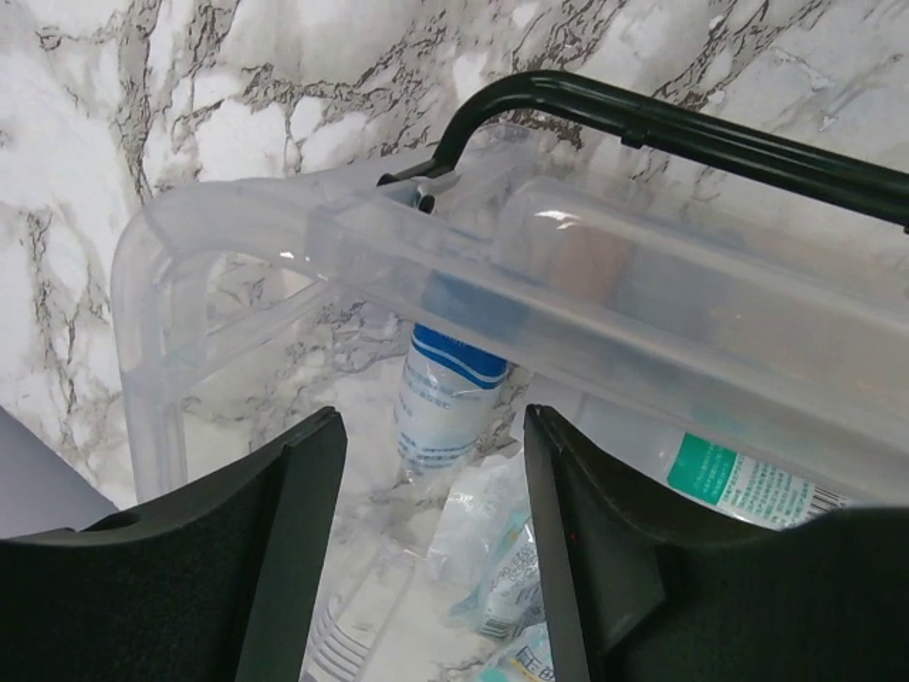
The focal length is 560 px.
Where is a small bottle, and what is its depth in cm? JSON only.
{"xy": [452, 380], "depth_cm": 17.2}
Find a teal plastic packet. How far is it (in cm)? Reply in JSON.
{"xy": [526, 659], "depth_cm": 19.0}
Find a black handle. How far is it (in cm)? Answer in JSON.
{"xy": [841, 181], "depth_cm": 8.9}
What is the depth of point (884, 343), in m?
0.150
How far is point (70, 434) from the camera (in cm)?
34.0
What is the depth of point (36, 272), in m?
0.282
